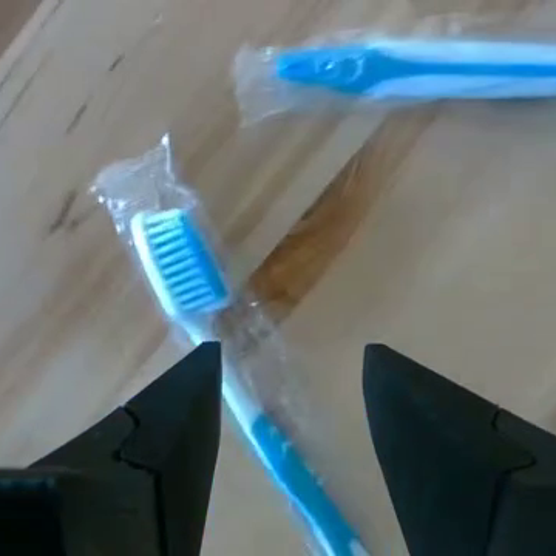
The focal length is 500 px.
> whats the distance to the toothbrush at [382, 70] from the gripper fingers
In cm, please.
About 8.2 cm
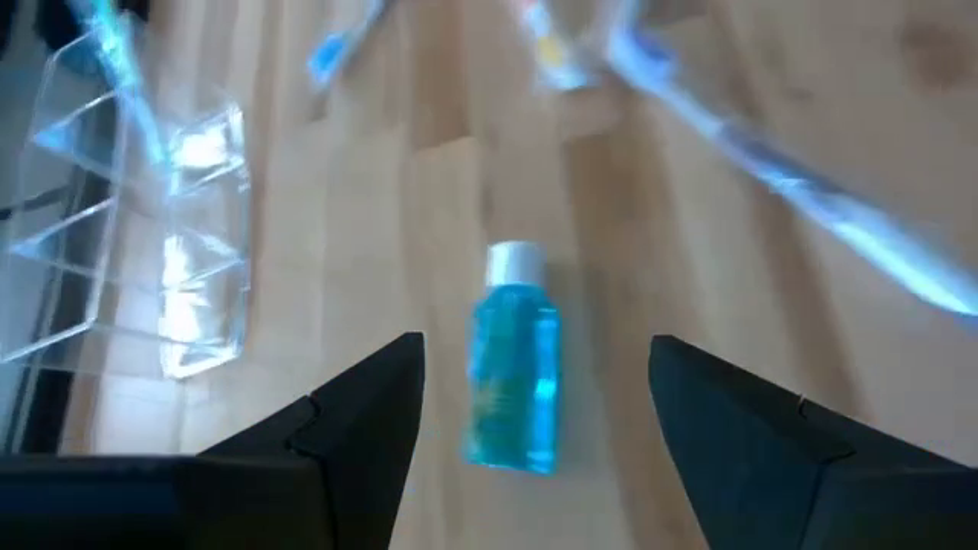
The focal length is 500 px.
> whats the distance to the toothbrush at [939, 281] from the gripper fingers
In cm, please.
About 15.1 cm
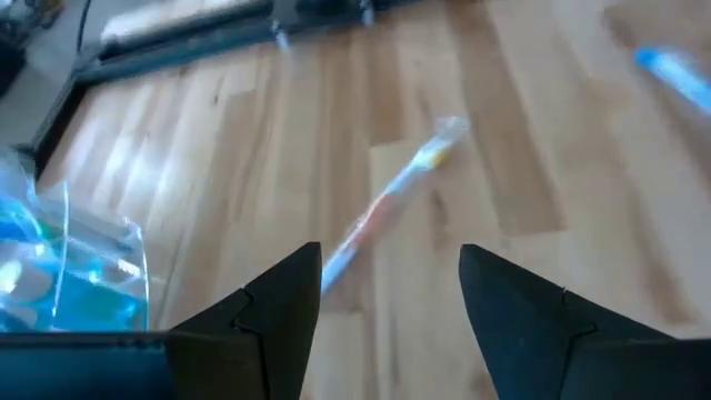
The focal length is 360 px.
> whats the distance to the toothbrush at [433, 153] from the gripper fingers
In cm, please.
About 19.7 cm
